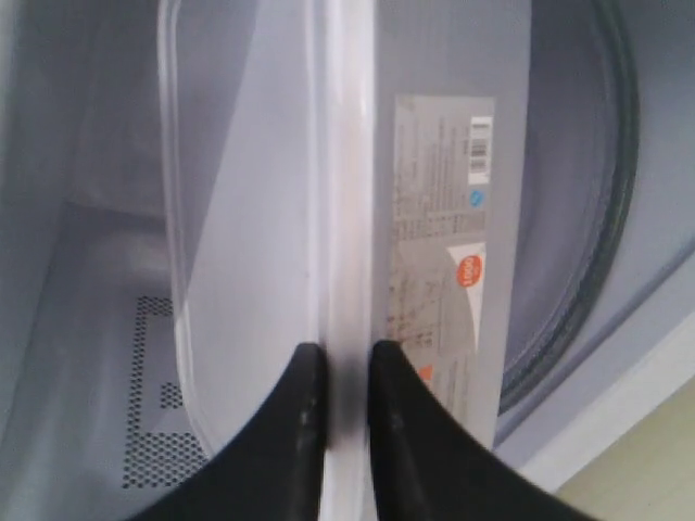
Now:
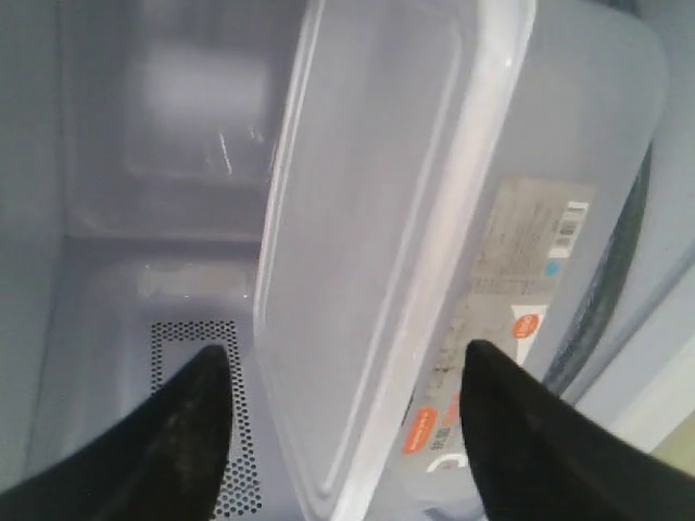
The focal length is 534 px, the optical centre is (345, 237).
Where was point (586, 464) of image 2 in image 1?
on the gripper
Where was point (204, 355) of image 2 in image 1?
on the gripper
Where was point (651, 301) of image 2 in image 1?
[616, 318]
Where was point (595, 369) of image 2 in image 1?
[561, 375]
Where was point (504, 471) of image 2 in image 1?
on the gripper
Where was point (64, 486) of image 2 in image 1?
on the gripper
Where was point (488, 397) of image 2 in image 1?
on the gripper
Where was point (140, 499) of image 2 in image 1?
on the gripper
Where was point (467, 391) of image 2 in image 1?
on the gripper
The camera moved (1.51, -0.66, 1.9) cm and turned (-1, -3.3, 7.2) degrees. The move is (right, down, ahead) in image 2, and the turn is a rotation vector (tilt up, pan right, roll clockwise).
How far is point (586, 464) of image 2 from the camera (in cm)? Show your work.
Match in image 1: it moves with the camera, so can't triangulate
Estimated depth ≈ 7.2 cm
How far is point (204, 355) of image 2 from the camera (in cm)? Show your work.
Match in image 1: it moves with the camera, so can't triangulate
Estimated depth ≈ 10.9 cm
